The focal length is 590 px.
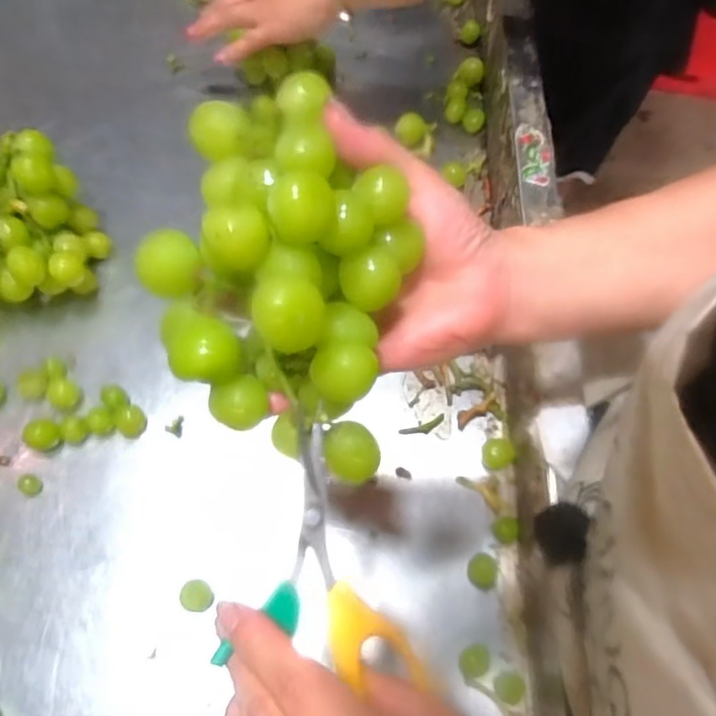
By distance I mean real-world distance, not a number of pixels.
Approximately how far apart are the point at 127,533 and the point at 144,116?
476 mm

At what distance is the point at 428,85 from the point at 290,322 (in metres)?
0.558

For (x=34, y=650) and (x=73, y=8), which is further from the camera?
(x=73, y=8)

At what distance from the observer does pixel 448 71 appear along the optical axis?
67.7 cm

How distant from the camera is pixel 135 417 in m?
0.484

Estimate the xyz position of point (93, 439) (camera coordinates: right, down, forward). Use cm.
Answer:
(-22.1, 7.1, 48.9)

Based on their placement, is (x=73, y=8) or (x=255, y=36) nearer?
(x=255, y=36)

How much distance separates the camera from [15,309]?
1.831 feet

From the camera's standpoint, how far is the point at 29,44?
692mm

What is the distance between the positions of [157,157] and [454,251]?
511 mm

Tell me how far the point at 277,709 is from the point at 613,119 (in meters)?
0.846

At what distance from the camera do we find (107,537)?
456 millimetres

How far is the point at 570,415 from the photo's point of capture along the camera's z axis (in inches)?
16.23

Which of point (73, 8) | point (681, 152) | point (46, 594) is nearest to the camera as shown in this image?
point (46, 594)

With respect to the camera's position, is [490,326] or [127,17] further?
[127,17]

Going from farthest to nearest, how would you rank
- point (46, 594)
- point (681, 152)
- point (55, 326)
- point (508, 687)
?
point (681, 152)
point (55, 326)
point (46, 594)
point (508, 687)

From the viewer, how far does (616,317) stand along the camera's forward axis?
0.966ft

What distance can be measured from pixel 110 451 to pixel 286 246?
0.341 metres

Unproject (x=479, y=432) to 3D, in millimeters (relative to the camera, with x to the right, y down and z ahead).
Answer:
(102, 65, 490)

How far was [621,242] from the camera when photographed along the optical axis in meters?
0.294

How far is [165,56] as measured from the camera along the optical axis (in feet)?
2.353

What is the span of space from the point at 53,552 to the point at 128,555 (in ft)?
0.197

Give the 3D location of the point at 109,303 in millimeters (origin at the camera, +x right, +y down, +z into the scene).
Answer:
(-237, -48, 571)
